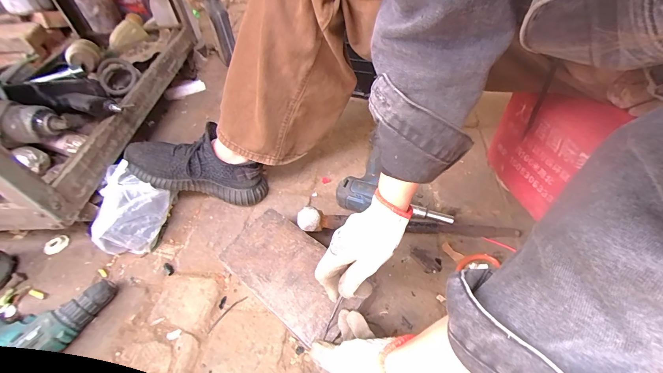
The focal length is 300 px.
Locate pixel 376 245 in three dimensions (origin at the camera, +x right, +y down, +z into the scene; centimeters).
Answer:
(5.6, 7.5, 38.0)

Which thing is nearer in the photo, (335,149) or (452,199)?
(452,199)

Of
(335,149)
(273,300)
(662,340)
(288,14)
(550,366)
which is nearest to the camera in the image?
(662,340)

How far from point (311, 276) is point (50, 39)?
54.52 inches

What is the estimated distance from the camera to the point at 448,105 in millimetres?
309

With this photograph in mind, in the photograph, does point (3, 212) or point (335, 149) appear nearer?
point (3, 212)

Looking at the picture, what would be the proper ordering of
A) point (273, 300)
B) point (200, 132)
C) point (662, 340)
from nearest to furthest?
1. point (662, 340)
2. point (273, 300)
3. point (200, 132)

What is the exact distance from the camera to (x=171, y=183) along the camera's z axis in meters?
0.559

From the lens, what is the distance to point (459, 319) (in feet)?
0.726

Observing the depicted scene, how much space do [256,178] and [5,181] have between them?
1.119 ft

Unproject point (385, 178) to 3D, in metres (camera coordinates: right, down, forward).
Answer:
(0.065, -0.009, 0.367)

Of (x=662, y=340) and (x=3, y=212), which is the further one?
(x=3, y=212)

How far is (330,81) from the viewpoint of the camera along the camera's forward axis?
1.568 feet

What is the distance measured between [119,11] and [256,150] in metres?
1.224

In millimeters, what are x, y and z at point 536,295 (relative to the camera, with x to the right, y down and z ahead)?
(124, 66, 183)

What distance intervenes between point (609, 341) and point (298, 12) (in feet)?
1.357

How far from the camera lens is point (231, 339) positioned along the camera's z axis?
442 millimetres

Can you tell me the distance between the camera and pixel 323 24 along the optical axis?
36.5 cm

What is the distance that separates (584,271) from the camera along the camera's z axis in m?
0.163

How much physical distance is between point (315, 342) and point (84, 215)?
1.527 ft

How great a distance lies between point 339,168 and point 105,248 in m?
0.447

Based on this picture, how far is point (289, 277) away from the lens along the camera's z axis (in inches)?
17.42

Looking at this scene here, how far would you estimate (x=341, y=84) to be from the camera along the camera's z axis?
492 millimetres
